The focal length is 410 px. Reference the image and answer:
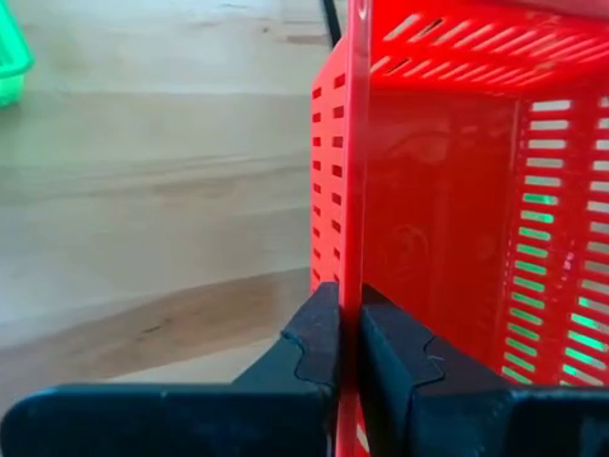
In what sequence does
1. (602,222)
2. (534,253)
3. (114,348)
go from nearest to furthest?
(602,222), (534,253), (114,348)

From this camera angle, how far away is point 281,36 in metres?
0.33

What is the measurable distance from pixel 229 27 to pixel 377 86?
192 mm

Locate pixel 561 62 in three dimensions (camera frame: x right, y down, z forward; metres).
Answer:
(0.096, -0.062, 0.151)

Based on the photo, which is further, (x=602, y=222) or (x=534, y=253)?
(x=534, y=253)

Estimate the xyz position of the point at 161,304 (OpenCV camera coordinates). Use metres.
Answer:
(-0.089, 0.047, 0.259)

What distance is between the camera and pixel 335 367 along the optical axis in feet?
0.21

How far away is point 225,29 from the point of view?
1.029 ft

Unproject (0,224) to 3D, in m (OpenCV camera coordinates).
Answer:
(-0.172, -0.003, 0.236)

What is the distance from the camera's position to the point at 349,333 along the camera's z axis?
9.2 cm

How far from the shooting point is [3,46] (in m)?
0.23

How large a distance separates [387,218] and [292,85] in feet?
0.62

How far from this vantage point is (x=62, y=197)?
0.25m

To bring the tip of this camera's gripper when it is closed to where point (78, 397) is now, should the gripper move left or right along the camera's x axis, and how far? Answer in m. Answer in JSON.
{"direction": "left", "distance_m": 0.032}

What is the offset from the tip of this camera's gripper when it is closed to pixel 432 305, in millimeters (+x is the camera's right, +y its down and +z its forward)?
(46, 16, 80)

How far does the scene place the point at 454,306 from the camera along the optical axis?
19.0 cm

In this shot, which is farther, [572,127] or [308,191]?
[308,191]

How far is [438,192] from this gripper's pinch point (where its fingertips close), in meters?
0.09

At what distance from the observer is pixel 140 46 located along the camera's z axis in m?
0.29

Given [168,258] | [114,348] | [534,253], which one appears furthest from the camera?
[168,258]

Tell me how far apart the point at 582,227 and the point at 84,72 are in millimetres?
294

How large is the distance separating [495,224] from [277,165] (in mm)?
168

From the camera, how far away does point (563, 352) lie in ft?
0.55

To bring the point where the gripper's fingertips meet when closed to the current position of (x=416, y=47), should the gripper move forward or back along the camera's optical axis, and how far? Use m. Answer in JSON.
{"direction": "forward", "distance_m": 0.035}

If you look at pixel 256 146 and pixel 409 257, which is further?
pixel 256 146

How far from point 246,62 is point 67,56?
120 millimetres
